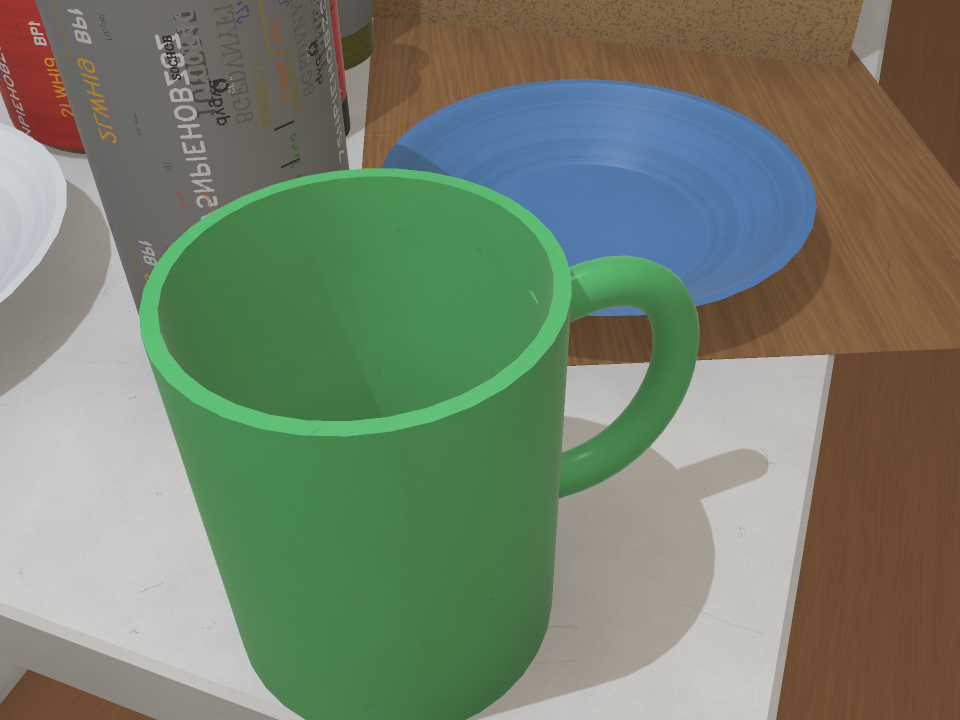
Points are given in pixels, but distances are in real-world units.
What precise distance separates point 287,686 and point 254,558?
1.74 inches

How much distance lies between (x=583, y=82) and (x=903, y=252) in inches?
5.16

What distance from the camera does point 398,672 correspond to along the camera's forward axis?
18.2cm

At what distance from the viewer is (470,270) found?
0.198m

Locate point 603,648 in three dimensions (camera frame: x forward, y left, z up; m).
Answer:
(0.214, -0.027, -0.064)

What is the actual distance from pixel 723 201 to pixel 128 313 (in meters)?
0.200

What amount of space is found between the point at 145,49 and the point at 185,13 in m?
0.012

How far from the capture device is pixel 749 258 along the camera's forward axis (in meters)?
0.294

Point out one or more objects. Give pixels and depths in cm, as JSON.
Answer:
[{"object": "plate", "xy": [629, 176], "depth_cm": 35.0}]

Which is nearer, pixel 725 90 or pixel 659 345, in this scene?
pixel 659 345

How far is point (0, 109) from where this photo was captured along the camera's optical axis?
40.4 cm

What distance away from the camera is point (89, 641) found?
21.8 centimetres

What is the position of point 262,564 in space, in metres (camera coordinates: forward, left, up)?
(0.166, 0.037, -0.035)

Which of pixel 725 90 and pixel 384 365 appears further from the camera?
pixel 725 90

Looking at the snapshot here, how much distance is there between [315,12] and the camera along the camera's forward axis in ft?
0.730

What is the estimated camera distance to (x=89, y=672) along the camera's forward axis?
0.749ft

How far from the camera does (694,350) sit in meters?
0.206

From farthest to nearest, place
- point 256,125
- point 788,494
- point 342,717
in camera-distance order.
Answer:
point 788,494
point 256,125
point 342,717
